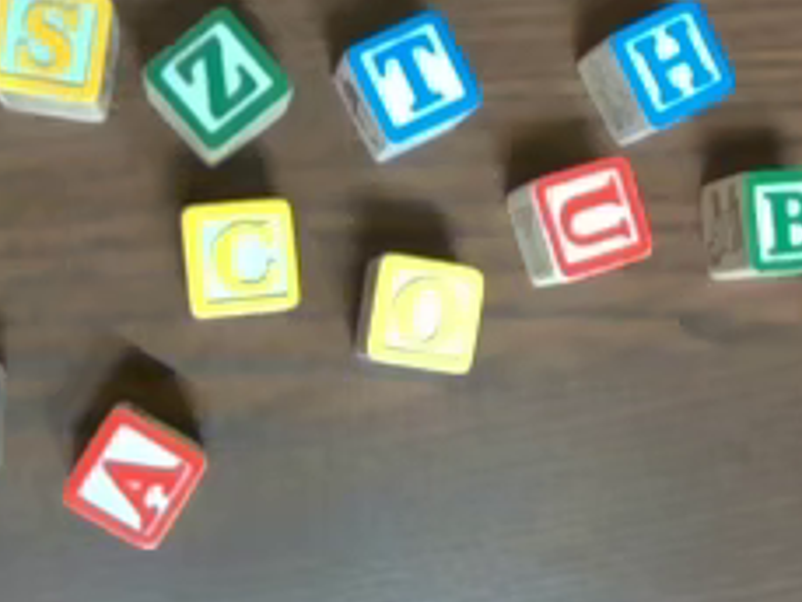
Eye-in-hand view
<question>Can the hand, opened 4.1 cm, get around the yellow block near [239, 236]?
Options: No | Yes</question>
<answer>Yes</answer>
<question>What's the distance from my viewpoint to the yellow block near [239, 236]?
Options: 31 cm | 51 cm | 83 cm</question>
<answer>31 cm</answer>
